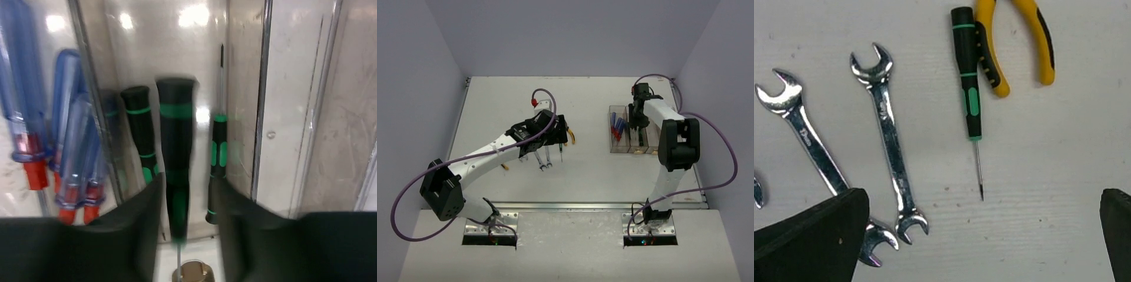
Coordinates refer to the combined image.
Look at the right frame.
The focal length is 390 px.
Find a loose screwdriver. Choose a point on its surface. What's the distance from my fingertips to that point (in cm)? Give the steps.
Where the fingertips would meet: at (983, 197), depth ≈ 14.9 cm
Loose screwdriver: at (968, 79), depth ≈ 28.6 cm
Forward = object depth - fingertip depth = 28.6 - 14.9 = 13.7 cm
Right of the fingertips ≈ -1.6 cm
Down from the fingertips ≈ -7.1 cm
Total distance = √(forward² + right² + down²) = √(13.7² + (-1.6)² + (-7.1)²) = 15.5 cm
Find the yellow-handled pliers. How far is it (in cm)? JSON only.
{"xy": [1030, 9], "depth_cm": 29.4}
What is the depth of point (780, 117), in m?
0.267
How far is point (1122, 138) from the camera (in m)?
0.335
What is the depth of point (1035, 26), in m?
0.298
